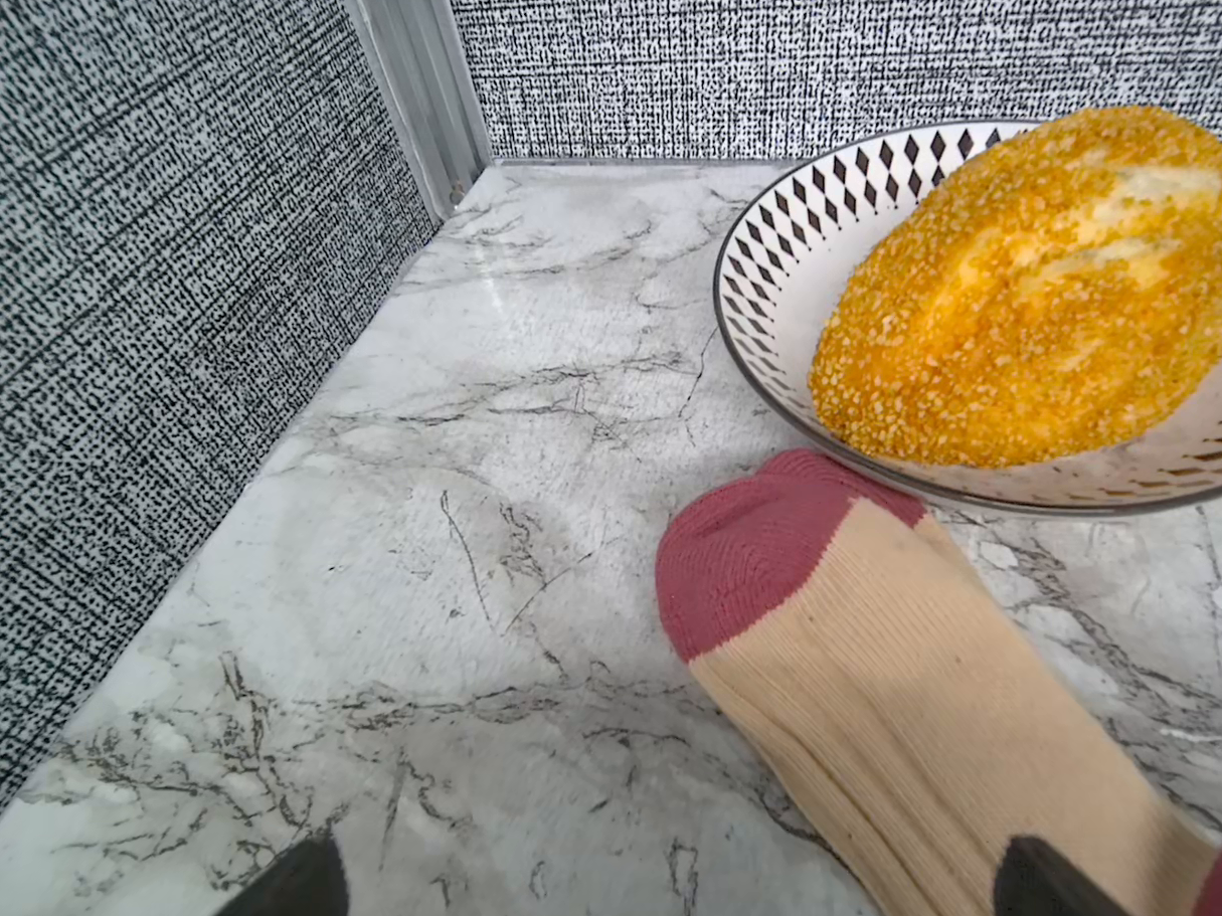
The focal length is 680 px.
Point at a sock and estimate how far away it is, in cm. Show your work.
Pixel: (838, 629)
Edge pixels: (816, 825), (1032, 649)
Apparent size = sqrt((1032 - 816)^2 + (825 - 649)^2) = 279 px
True size ≈ 6.5 cm
Depth = focal length * true size / apparent size = 680 * 6.5 / 279 = 15.8 cm
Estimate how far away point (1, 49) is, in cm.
23.7
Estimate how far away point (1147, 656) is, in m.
0.186
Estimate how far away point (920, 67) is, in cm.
37.2
